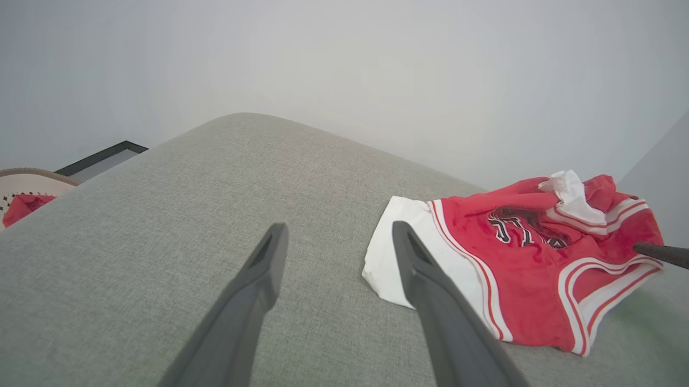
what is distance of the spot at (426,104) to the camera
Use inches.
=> 24.6 in
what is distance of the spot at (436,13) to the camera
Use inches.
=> 20.7 in
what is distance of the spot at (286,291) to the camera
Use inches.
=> 8.3 in
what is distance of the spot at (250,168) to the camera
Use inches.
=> 13.1 in
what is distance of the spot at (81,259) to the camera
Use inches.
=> 7.7 in
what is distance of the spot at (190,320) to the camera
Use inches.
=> 7.1 in
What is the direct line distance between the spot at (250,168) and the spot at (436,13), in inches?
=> 19.0 in
